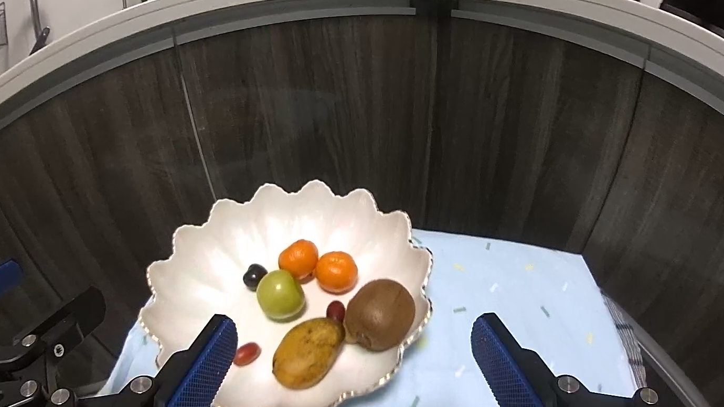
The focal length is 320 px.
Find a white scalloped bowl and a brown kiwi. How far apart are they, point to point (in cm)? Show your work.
White scalloped bowl: at (198, 282), depth ≈ 33.2 cm
Brown kiwi: at (382, 309), depth ≈ 25.4 cm
Gap across the image ≈ 19.8 cm
Depth gap = 33.2 - 25.4 = 7.8 cm
Total distance = √(gap across the image² + depth gap²) = √(19.8² + 7.8²) = 21.3 cm
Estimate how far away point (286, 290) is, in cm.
29.6
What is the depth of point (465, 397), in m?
0.248
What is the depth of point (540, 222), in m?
0.453
